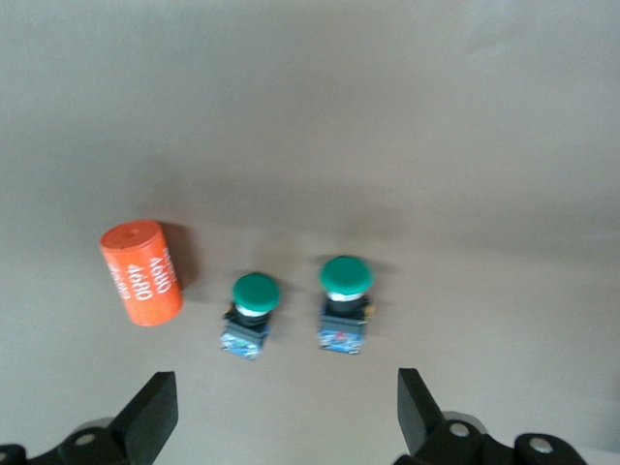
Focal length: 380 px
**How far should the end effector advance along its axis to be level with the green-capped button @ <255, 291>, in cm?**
14.3 centimeters

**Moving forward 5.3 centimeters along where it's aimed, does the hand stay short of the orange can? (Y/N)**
Y

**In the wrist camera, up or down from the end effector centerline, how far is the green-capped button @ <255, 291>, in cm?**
up: 0.6 centimeters

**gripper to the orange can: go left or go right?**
left

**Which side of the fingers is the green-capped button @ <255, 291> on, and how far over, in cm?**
left: 3.7 centimeters

